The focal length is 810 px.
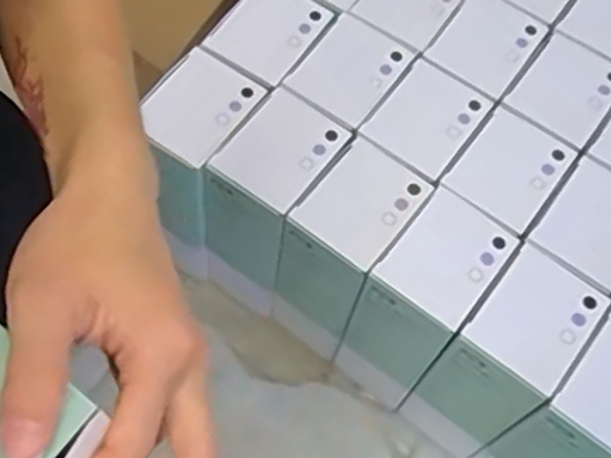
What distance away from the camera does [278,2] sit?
592 millimetres

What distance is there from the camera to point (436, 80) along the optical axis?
1.872 feet

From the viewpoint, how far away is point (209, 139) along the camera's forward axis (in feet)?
1.78

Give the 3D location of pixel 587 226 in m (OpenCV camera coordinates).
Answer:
(0.178, -0.001, 0.519)

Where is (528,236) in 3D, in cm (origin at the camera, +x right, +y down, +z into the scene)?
(13.9, 0.5, 51.2)

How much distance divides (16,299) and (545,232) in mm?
337

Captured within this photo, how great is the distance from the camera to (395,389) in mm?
651

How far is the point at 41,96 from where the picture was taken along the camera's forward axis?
1.158ft

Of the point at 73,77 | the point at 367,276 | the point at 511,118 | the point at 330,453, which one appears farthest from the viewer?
the point at 330,453

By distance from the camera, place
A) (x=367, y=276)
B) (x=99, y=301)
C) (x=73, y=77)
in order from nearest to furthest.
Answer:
(x=99, y=301), (x=73, y=77), (x=367, y=276)

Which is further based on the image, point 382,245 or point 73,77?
point 382,245

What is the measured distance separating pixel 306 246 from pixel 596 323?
18.1 centimetres

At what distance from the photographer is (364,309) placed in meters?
0.54

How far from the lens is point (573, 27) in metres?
0.60

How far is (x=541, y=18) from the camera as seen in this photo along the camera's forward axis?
23.68 inches

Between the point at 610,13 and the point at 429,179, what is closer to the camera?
the point at 429,179

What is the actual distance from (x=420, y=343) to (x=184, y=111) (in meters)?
0.22

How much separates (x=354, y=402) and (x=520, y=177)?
233 mm

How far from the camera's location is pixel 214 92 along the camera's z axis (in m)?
0.55

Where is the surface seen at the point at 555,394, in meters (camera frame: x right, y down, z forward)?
(0.143, 0.094, 0.470)

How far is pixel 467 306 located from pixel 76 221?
264 mm

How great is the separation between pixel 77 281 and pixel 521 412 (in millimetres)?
308

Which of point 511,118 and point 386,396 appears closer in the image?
point 511,118
